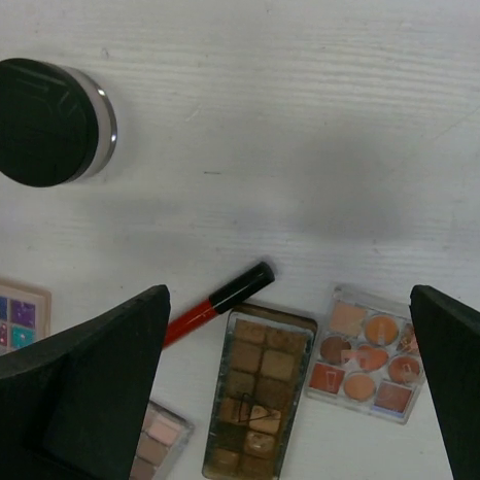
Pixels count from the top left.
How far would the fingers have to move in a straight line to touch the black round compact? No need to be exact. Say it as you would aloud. fifteen centimetres
